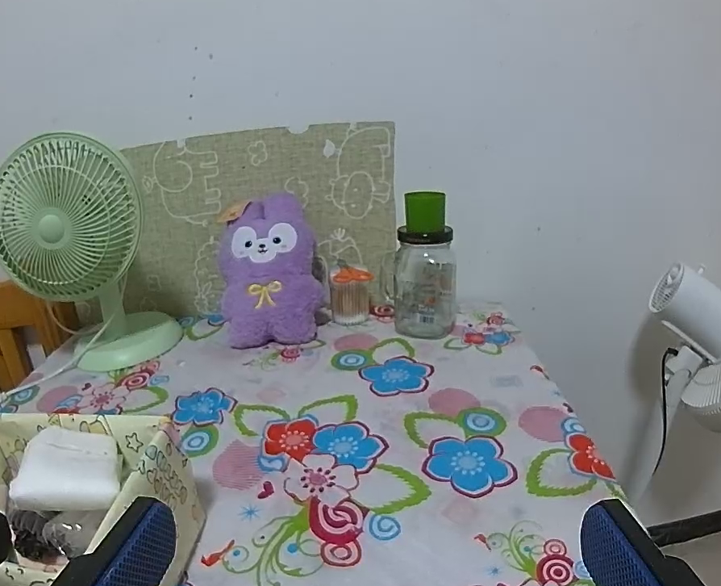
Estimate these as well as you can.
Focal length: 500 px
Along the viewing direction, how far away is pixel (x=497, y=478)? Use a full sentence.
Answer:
Pixel (x=497, y=478) appears at a camera distance of 0.384 m.
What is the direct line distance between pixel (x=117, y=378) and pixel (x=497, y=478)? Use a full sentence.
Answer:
Measured in 3D, the distance from pixel (x=117, y=378) to pixel (x=497, y=478) is 0.491 m.
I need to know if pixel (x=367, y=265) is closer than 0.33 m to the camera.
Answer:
no
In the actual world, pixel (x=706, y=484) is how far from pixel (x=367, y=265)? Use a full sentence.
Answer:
From pixel (x=706, y=484) to pixel (x=367, y=265) it is 0.999 m.
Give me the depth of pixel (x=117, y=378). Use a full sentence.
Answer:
The camera sees pixel (x=117, y=378) at a depth of 0.599 m.
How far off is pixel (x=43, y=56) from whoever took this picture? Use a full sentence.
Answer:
Pixel (x=43, y=56) is at a depth of 0.645 m.
